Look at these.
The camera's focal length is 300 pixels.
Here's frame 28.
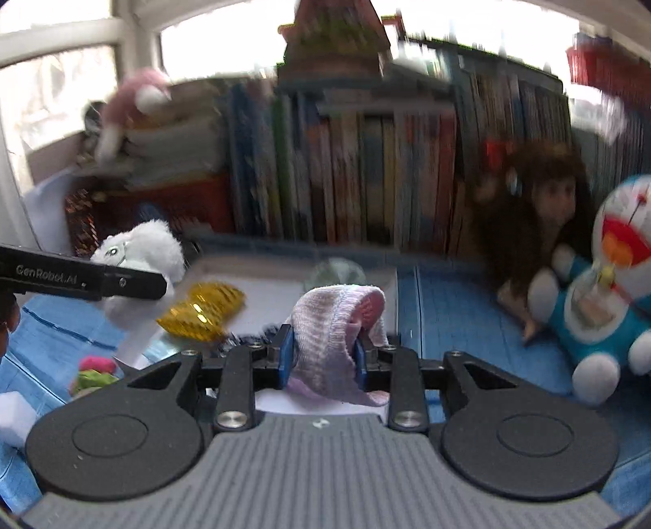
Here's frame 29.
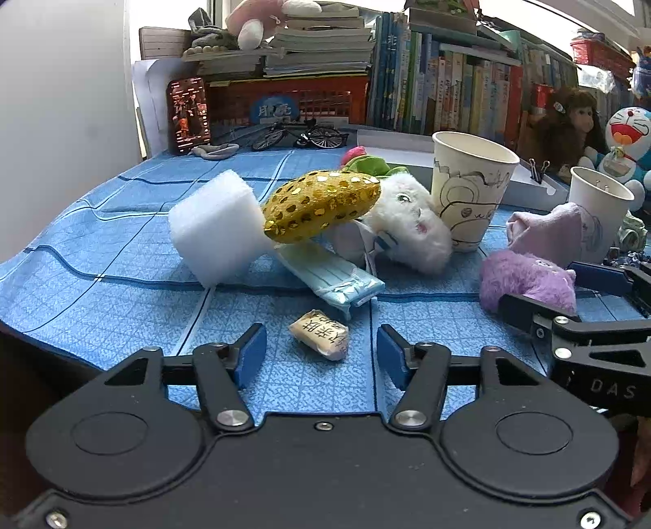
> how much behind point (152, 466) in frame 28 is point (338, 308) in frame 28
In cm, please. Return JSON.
{"result_cm": 8.5}
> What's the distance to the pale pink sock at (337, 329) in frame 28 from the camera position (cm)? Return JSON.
{"result_cm": 11.9}
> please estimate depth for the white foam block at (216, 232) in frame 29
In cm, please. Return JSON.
{"result_cm": 18.0}
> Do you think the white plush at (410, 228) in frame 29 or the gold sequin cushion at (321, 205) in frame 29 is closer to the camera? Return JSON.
{"result": "gold sequin cushion"}
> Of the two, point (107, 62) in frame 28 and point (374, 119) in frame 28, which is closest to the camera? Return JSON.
{"result": "point (374, 119) in frame 28"}
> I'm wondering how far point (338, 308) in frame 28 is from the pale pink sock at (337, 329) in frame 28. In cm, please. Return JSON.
{"result_cm": 0.9}
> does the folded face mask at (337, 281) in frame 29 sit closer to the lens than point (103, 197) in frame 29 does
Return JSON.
{"result": true}
